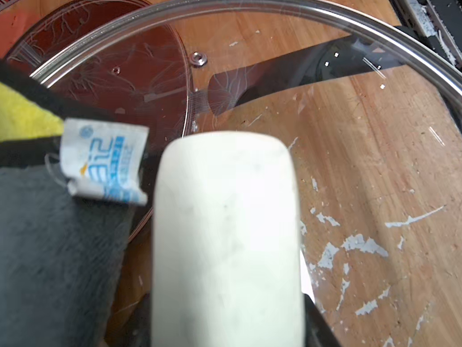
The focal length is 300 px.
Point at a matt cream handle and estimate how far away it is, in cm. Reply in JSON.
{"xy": [224, 249], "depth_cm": 7.6}
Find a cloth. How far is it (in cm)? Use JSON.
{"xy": [24, 249], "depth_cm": 9.1}
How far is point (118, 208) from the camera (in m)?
0.108
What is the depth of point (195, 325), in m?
0.072
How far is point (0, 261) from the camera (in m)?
0.089
